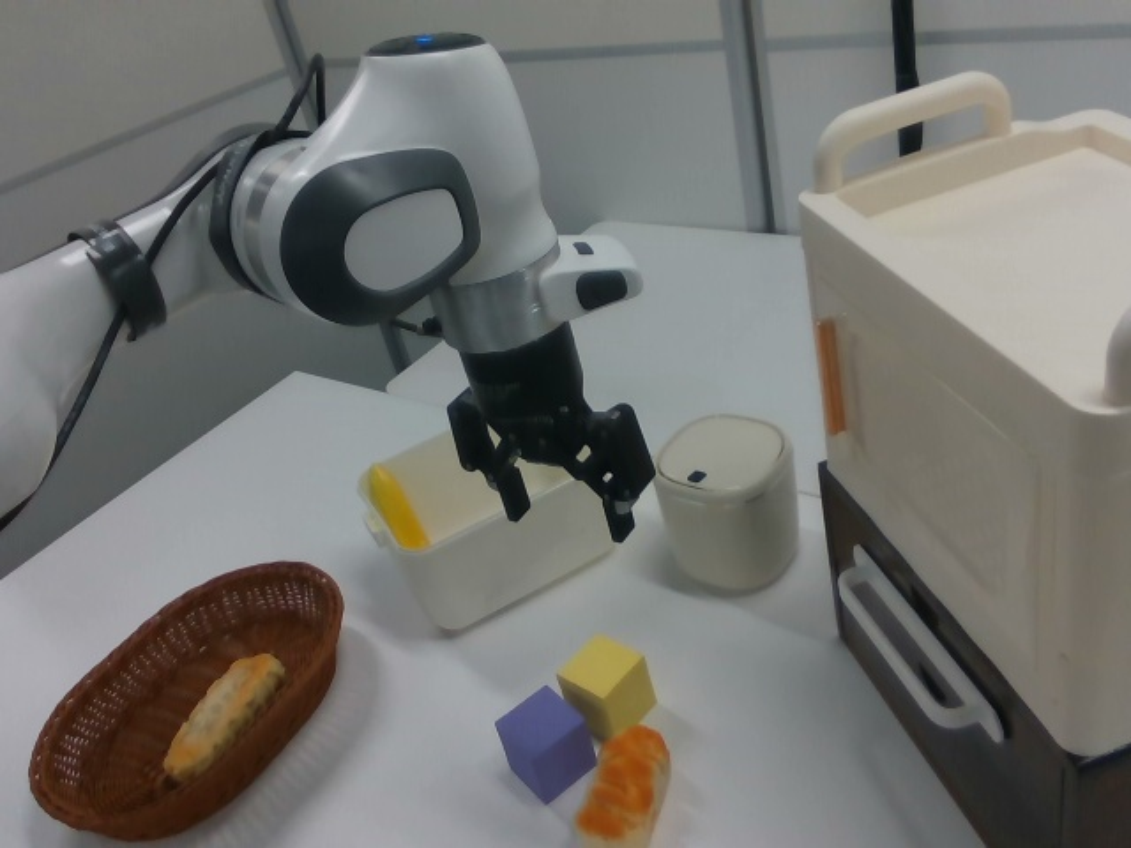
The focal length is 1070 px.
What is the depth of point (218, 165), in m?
0.622
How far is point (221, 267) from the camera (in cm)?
63.4
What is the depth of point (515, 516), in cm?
79.4
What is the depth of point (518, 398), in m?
0.678
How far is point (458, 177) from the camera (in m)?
0.582
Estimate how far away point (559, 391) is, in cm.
68.5
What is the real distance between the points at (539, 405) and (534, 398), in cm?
0.6
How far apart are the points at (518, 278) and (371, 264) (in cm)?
10.4
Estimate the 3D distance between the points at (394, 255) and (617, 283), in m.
0.155
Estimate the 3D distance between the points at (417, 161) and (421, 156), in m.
0.005
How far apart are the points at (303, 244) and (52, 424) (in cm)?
14.8
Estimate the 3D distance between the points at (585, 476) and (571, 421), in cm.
4.0
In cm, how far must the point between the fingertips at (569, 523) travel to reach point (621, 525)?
5.3
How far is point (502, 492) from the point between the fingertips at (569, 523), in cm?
5.4
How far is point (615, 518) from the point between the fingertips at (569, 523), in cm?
5.4
